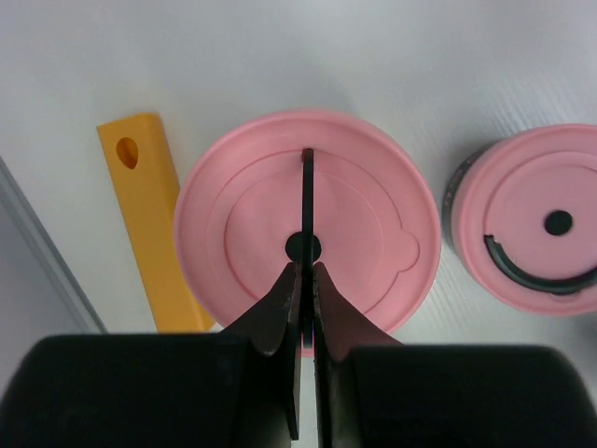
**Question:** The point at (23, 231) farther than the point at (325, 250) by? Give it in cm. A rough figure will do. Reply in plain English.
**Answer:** The extra depth of the point at (23, 231) over the point at (325, 250) is 20 centimeters.

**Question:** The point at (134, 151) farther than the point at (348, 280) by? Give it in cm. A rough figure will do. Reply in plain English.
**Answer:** The extra depth of the point at (134, 151) over the point at (348, 280) is 14 centimeters.

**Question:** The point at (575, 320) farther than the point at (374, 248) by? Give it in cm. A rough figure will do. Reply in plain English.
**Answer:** The extra depth of the point at (575, 320) over the point at (374, 248) is 13 centimeters.

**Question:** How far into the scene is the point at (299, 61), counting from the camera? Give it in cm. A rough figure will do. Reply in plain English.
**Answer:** The range from the camera to the point at (299, 61) is 30 centimeters.

